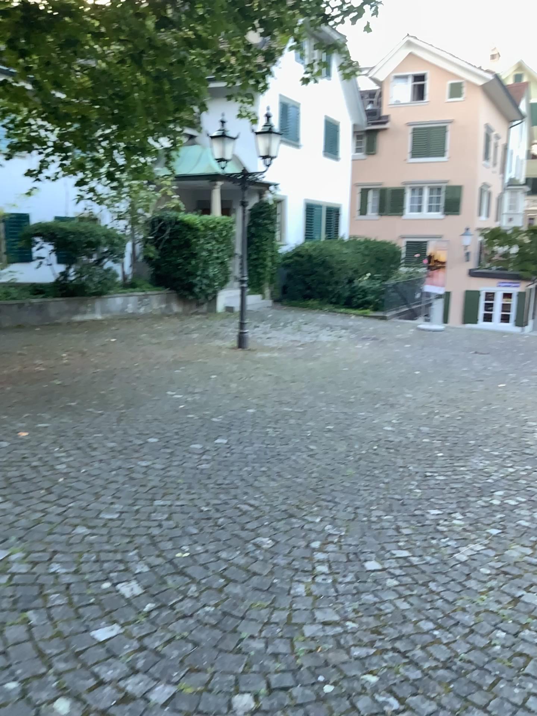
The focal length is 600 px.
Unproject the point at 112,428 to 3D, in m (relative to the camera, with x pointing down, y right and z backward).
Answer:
(0.63, -1.26, -4.86)

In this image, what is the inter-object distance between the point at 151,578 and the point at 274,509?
1042mm

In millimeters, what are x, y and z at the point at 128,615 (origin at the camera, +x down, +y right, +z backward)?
(1024, -536, -2312)

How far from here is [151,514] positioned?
129 inches

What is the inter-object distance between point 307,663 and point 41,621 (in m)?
1.00

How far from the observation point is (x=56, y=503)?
10.9ft

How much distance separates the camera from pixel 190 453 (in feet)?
14.5

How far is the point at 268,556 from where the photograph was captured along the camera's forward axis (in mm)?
2867

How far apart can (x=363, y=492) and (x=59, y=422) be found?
8.43 ft

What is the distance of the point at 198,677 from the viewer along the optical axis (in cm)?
200

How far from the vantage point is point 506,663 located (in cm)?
214

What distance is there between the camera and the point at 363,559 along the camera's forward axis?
2877 millimetres

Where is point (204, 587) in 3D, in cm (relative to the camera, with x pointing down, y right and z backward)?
(101, -27, -255)

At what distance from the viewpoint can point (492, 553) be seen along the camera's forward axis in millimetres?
3006

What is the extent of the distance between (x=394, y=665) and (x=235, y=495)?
172cm

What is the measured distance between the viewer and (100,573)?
2604 millimetres

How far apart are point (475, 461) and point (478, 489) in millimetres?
643
